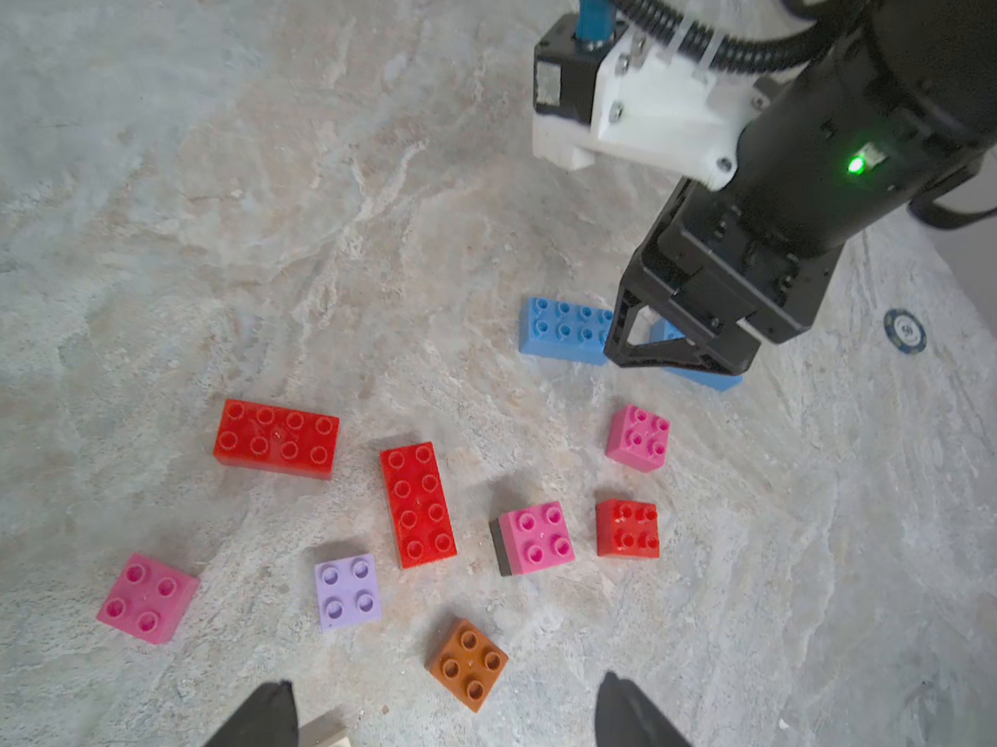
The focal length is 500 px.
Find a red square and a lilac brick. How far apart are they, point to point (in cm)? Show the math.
Red square: pixel (625, 519), depth ≈ 29.9 cm
Lilac brick: pixel (348, 587), depth ≈ 25.4 cm
Difference across the image ≈ 15.9 cm
Depth difference = 29.9 − 25.4 = 4.5 cm
Distance = √(difference across the image² + depth difference²) = √(15.9² + 4.5²) = 16.5 cm
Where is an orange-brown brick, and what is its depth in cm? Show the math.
Pixel: (466, 664)
Edge pixels: (443, 644), (493, 684)
Size in the image = √((493 − 443)² + (684 − 644)²) = 64 px
True size ≈ 3.2 cm
Distance from the camera = focal length × true size / size in the image = 500 × 3.2 / 64 = 25.0 cm
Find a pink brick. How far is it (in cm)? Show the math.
Pixel: (145, 605)
Edge pixels: (115, 583), (183, 616)
Size in the image = √((183 − 115)² + (616 − 583)²) = 76 px
True size ≈ 3.4 cm
Distance from the camera = focal length × true size / size in the image = 500 × 3.4 / 76 = 22.4 cm
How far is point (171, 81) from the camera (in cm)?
34.1
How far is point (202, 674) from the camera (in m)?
0.246
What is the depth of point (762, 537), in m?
0.336
